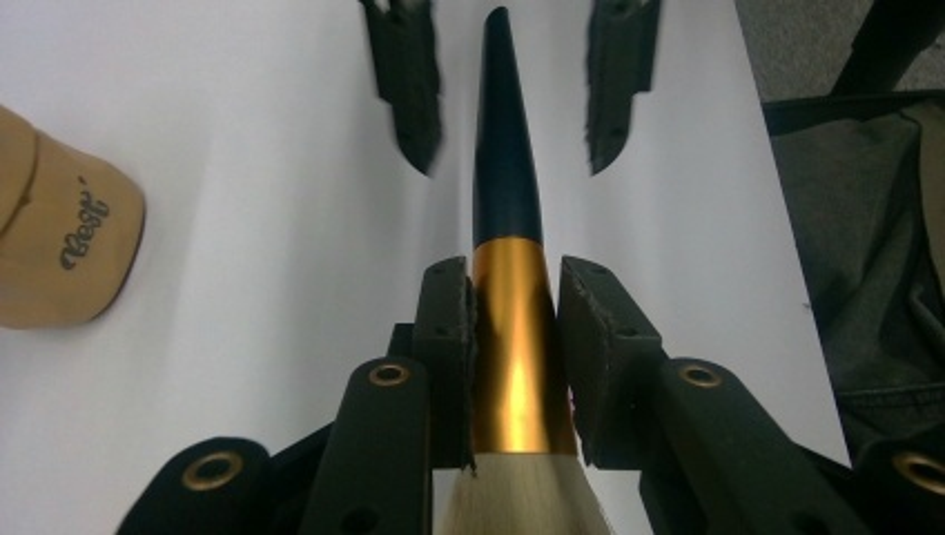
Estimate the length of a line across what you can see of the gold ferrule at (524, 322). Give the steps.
True span: about 3.9 cm
Endpoints: (524, 239), (524, 451)
Span in pixels = 451 - 239 = 212 px
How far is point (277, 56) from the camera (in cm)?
26.5
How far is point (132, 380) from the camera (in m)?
0.219
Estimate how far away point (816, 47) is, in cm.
89.2
